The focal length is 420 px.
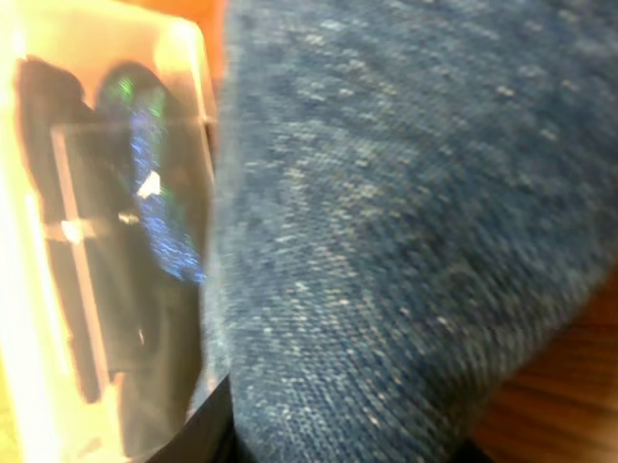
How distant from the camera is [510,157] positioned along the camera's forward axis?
0.076m

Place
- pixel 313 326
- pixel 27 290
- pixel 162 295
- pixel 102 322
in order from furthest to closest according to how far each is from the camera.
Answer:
pixel 162 295 > pixel 102 322 > pixel 27 290 > pixel 313 326

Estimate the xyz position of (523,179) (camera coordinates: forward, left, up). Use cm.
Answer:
(7.6, -4.0, 1.0)

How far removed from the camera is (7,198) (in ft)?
0.676

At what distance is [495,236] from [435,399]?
0.031 metres

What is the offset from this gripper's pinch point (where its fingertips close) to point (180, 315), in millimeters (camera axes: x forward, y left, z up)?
(175, 84, -20)

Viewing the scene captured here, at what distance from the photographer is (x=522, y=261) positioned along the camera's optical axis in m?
0.075

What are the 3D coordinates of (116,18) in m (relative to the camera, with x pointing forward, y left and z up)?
(0.262, 0.120, 0.133)

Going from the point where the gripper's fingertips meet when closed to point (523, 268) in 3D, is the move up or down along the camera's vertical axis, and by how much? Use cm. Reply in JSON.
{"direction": "up", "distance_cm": 2.8}

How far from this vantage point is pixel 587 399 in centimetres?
12.6

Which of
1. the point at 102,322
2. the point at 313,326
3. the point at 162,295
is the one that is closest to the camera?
the point at 313,326

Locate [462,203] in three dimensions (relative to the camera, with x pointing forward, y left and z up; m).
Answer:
(0.074, -0.028, 0.005)

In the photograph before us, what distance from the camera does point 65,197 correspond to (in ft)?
0.739

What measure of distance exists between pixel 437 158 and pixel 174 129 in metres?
0.235

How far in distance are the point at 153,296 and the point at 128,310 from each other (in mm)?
18

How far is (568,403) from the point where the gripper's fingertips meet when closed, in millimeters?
91

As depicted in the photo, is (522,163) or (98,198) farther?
(98,198)

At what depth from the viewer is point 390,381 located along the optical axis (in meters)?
0.063

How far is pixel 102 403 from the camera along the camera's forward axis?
0.762ft

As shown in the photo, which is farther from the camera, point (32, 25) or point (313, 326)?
point (32, 25)

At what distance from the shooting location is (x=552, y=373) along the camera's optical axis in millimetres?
134

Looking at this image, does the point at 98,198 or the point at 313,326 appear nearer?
the point at 313,326

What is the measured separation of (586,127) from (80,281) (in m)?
0.238

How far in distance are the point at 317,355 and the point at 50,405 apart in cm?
20.9

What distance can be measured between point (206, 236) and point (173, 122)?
0.255 ft

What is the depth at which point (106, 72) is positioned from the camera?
0.253 metres

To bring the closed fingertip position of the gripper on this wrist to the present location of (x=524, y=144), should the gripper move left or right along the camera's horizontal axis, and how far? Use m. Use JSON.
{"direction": "right", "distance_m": 0.037}
